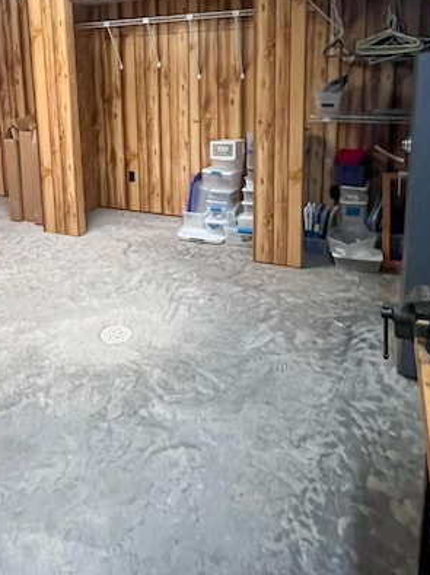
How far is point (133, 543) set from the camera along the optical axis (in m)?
2.00

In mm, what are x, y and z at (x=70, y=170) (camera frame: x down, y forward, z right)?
(-1060, 4523, -1302)

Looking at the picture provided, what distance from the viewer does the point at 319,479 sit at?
230 cm

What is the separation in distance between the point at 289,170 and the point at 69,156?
6.43ft

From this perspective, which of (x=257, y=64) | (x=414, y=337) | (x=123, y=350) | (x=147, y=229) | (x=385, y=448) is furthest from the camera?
(x=147, y=229)

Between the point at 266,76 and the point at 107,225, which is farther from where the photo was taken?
the point at 107,225

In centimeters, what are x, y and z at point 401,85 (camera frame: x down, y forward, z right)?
(-158, 403, 144)

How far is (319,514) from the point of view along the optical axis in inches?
84.6

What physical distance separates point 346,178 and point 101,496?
293 cm

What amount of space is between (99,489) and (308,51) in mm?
3534

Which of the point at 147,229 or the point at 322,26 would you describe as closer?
the point at 322,26

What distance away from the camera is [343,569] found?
197 centimetres

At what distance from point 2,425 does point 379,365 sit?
1.87 m

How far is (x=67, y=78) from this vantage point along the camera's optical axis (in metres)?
4.15

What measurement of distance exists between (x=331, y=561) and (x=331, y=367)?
1.10m

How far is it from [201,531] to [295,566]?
12.2 inches

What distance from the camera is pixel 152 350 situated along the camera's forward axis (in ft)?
10.0

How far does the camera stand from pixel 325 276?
157 inches

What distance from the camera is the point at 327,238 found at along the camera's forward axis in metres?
4.27

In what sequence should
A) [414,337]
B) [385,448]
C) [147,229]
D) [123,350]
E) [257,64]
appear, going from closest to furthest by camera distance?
[414,337] → [385,448] → [123,350] → [257,64] → [147,229]

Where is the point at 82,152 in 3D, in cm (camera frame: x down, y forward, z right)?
(-126, 466, -124)

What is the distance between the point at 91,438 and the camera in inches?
95.8

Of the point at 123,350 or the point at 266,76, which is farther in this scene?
the point at 266,76
